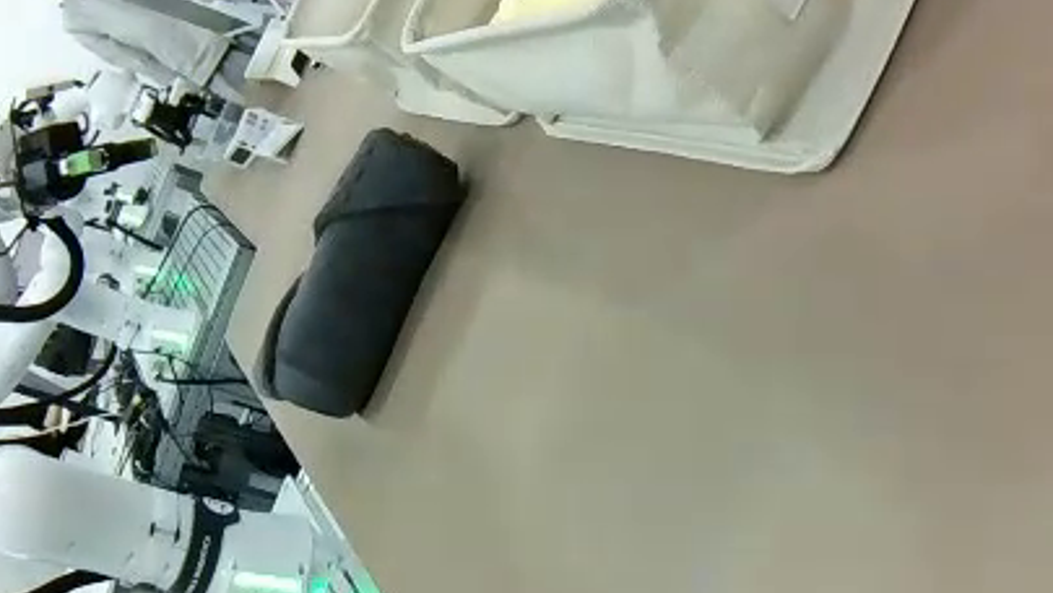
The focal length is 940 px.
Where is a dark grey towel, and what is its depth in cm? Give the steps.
Location: (362, 274)
Opposite edges: (297, 407), (422, 141)
Apparent size = √((422 − 297)² + (407 − 141)²) = 294 px
True size ≈ 21.1 cm
Depth = focal length × true size ÷ apparent size = 940 × 21.1 ÷ 294 = 67.5 cm
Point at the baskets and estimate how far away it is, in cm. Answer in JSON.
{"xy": [750, 24], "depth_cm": 34.8}
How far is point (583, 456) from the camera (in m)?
0.468
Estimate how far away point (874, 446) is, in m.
0.331
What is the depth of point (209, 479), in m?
2.134
